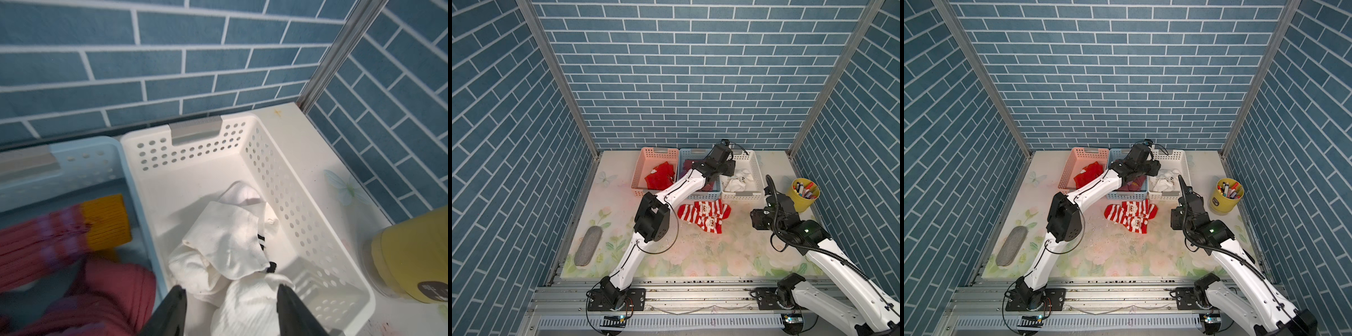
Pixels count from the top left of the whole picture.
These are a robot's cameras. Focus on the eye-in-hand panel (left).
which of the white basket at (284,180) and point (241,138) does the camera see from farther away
point (241,138)

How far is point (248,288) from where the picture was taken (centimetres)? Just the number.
19.1

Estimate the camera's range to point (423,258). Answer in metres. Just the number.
0.216

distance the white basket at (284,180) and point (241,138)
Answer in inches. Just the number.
4.1

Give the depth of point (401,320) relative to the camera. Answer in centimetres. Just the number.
27.5

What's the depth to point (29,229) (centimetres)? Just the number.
18.8

